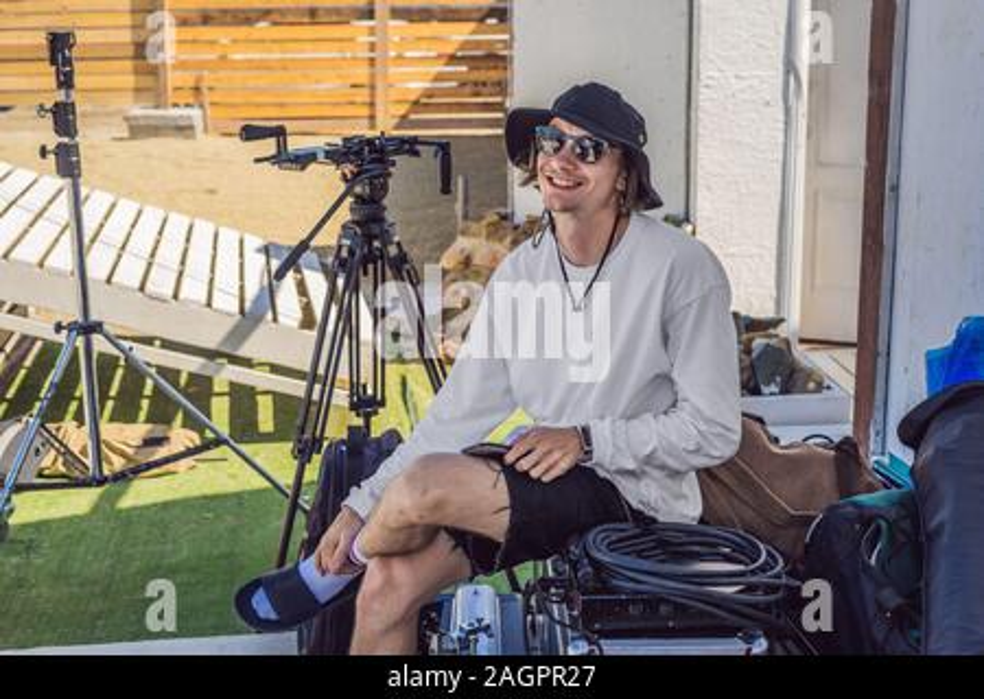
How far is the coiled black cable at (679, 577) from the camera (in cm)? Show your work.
Endpoints: (586, 533), (793, 595)
Actual size ≈ 39.2 cm
Apparent size = √((793 - 586)² + (595 - 533)²) = 216 px
Focal length ≈ 1520 px
Distance = focal length × actual size / apparent size = 1520 × 39.2 / 216 = 275.9 cm
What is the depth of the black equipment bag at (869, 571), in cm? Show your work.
Endpoints: (863, 494), (862, 655)
Actual size ≈ 30.3 cm
Apparent size = √((863 - 862)² + (655 - 494)²) = 161 px
Distance = focal length × actual size / apparent size = 1520 × 30.3 / 161 = 286.1 cm
